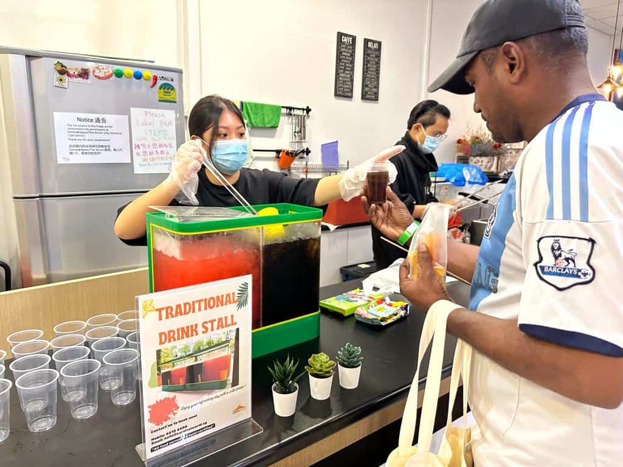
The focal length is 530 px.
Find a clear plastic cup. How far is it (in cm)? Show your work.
Location: (39, 398)
Edges: (37, 370), (40, 432)
Size in pixels = √((40 - 37)² + (432 - 370)²) = 62 px
Real size ≈ 12.3 cm
Depth = focal length × real size / size in pixels = 530 × 12.3 / 62 = 105.1 cm
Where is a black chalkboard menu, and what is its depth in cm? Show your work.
Location: (344, 65)
Edges: (343, 96), (345, 33)
Size in pixels = √((345 - 343)² + (96 - 33)²) = 63 px
Real size ≈ 45.2 cm
Depth = focal length × real size / size in pixels = 530 × 45.2 / 63 = 380.3 cm
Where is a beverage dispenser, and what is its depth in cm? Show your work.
Location: (244, 255)
Edges: (147, 219), (319, 297)
Size in pixels = √((319 - 147)² + (297 - 219)²) = 189 px
Real size ≈ 45.5 cm
Depth = focal length × real size / size in pixels = 530 × 45.5 / 189 = 127.6 cm
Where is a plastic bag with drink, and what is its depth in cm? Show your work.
Location: (432, 240)
Edges: (415, 279), (439, 203)
Size in pixels = √((439 - 415)² + (279 - 203)²) = 80 px
Real size ≈ 18.3 cm
Depth = focal length × real size / size in pixels = 530 × 18.3 / 80 = 121.2 cm
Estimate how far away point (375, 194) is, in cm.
174.1
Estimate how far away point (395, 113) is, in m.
4.343
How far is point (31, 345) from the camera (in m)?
1.222
